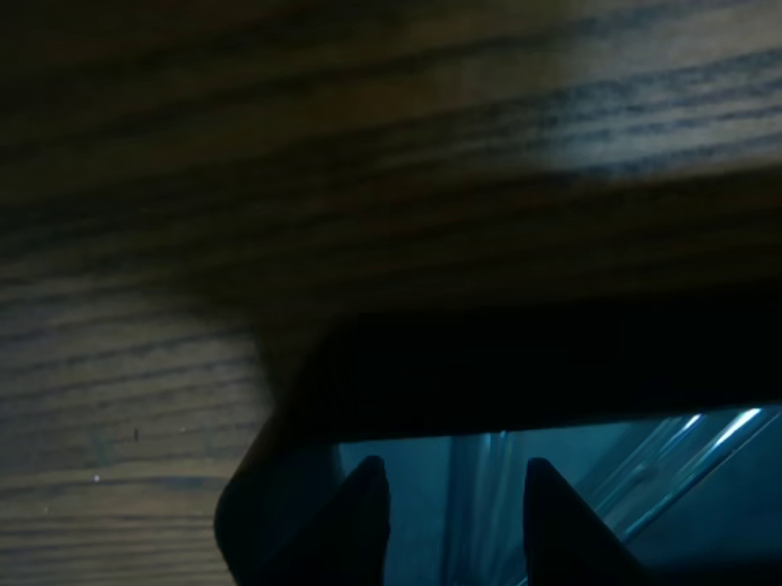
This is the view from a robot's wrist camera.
Q1. What is the depth gap between the gripper fingertips and the glassy test tube located at (479, 490), along the approach direction only (centimeters)? Just the number.
A1. 3.2

Q2. Say the move that gets the fingers lined up with the glassy test tube located at (479, 490). I need it in centimeters.
A2. right: 0.6; down: 3.4

